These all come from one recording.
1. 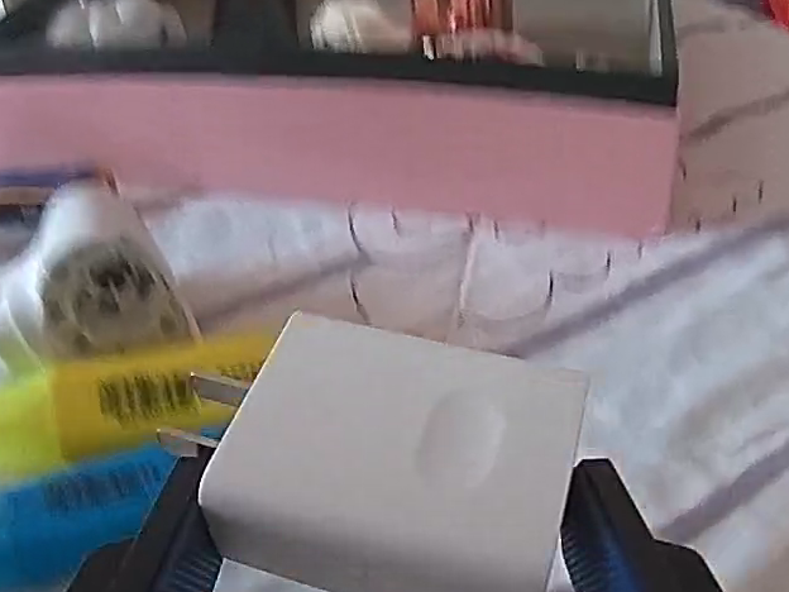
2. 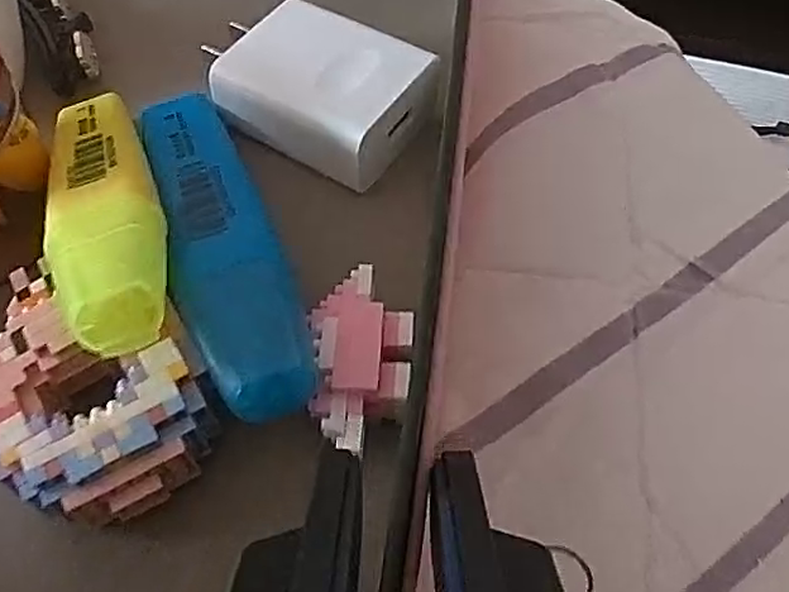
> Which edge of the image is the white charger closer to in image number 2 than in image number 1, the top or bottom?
Top
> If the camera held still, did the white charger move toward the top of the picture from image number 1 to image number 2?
Yes
